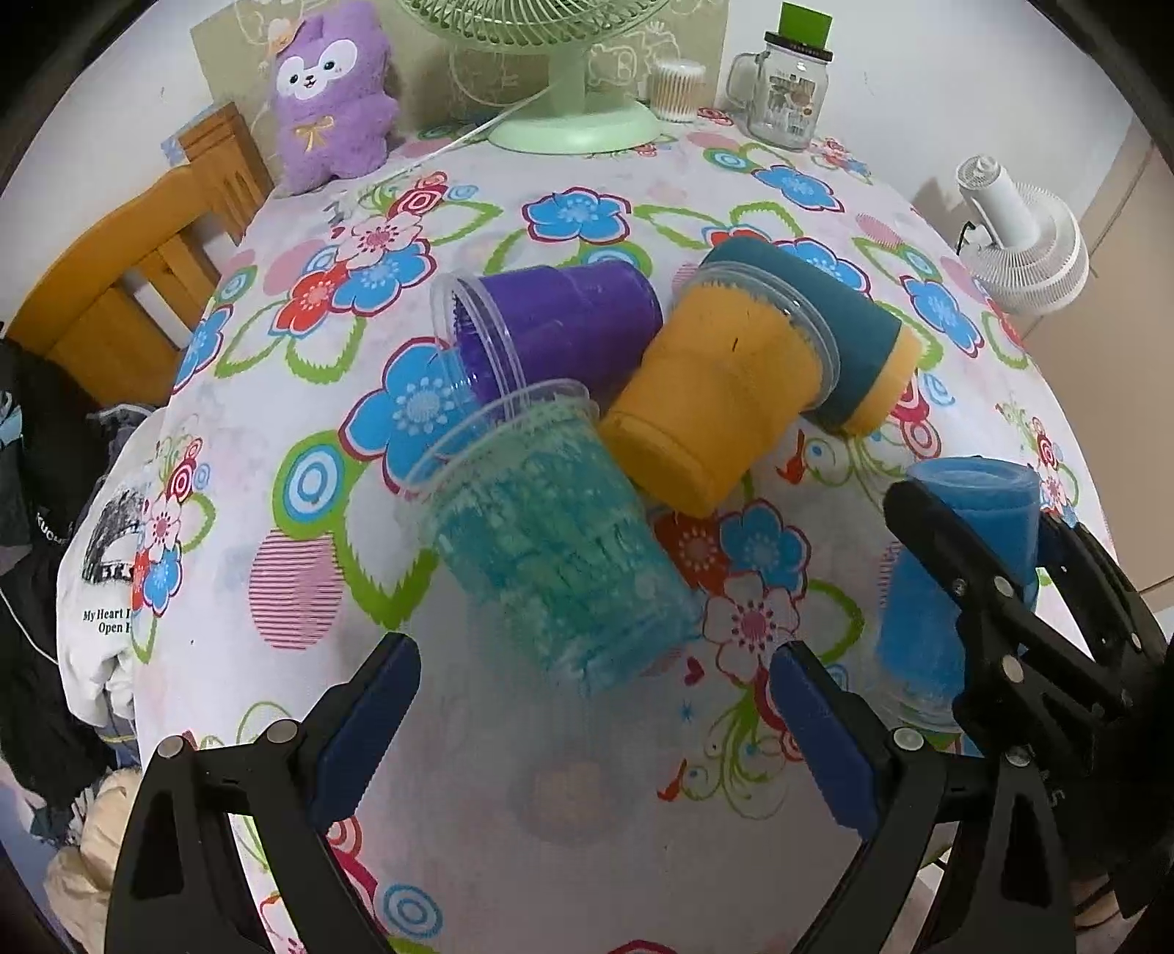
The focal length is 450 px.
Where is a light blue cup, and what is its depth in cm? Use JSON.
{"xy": [536, 521], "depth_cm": 11.7}
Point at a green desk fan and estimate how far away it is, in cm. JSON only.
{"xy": [560, 133], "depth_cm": 30.2}
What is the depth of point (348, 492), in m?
0.189
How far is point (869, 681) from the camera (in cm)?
15.8
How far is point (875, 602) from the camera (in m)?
0.170
